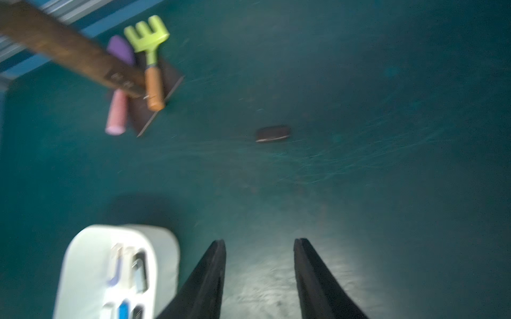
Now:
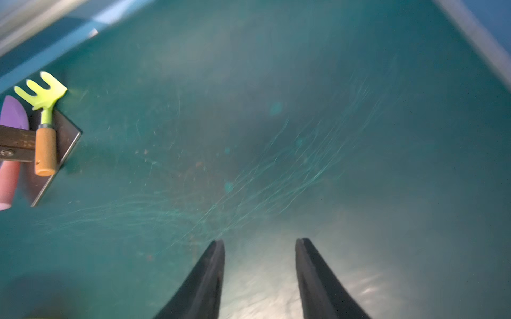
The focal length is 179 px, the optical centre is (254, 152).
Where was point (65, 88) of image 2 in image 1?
[169, 34]
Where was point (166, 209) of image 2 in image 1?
[271, 151]
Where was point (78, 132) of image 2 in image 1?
[182, 76]
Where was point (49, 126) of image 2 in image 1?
[157, 67]
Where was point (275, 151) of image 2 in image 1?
[388, 110]
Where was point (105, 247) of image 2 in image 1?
[210, 177]
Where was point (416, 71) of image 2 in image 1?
out of view
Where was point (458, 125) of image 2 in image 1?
out of view
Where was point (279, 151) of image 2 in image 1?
[392, 111]
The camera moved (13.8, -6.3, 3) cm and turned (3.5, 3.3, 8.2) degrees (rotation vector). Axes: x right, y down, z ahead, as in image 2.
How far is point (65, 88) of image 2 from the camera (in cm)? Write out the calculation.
Match in image 1: (169, 34)
Lens distortion: small, but non-square pixels can throw off triangulation
Estimated depth ≈ 36.2 cm
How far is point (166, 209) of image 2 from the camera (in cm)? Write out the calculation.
Match in image 1: (271, 151)
Lens distortion: small
Without the rotation = (271, 151) rotated by (-3.5, -3.3, -8.2) degrees = (261, 160)
Disparity in x = 261 - 166 = 95 px
Pixels from centre = 261 - 254 = 7 px
Depth = (focal length * move right - pixels from centre * move ahead) / disparity = (179 * 13.8 - 7 * 3) / 95 = (2470.2 - 21) / 95 = 2449.2 / 95 = 25.8 cm
